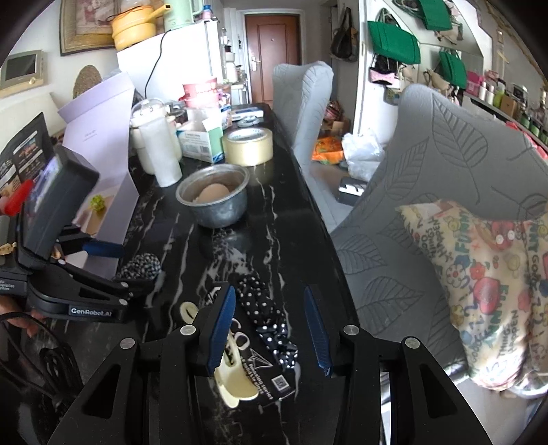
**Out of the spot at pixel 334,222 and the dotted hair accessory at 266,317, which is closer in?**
The dotted hair accessory at 266,317.

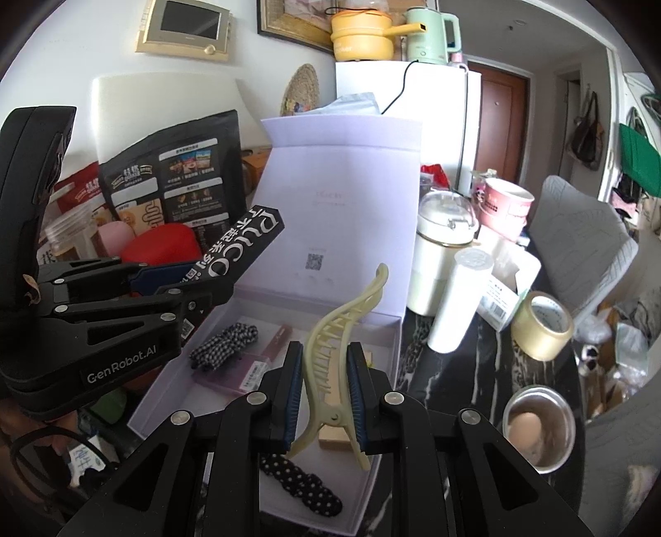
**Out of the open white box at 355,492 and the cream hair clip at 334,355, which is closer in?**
The cream hair clip.

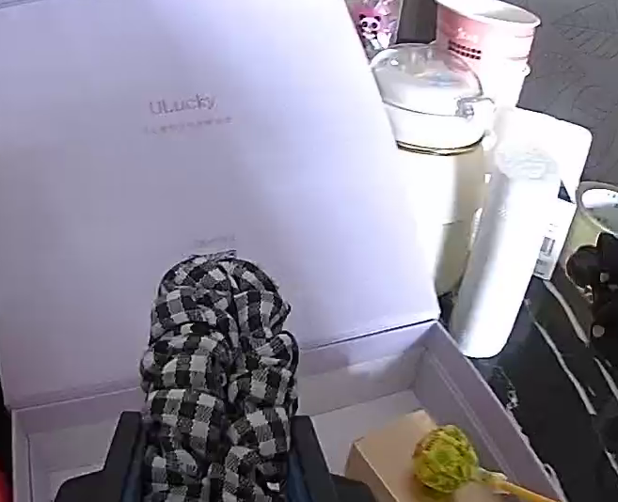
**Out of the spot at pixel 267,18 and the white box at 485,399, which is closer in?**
The white box at 485,399.

